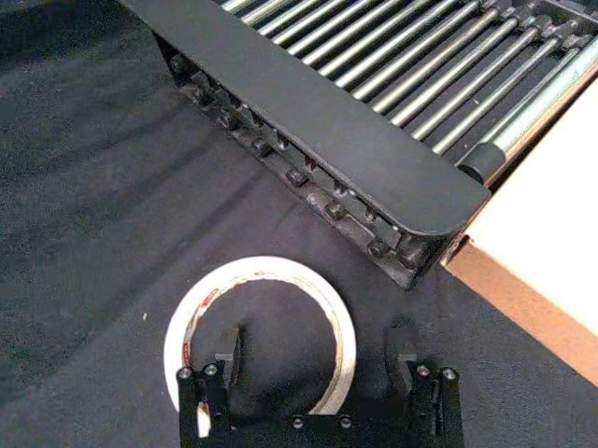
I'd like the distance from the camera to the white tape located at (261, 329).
19.0 cm
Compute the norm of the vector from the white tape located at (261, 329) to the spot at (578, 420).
15.1 cm
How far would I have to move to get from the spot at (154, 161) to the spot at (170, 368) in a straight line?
13.6 cm
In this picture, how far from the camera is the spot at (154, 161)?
24.5 cm
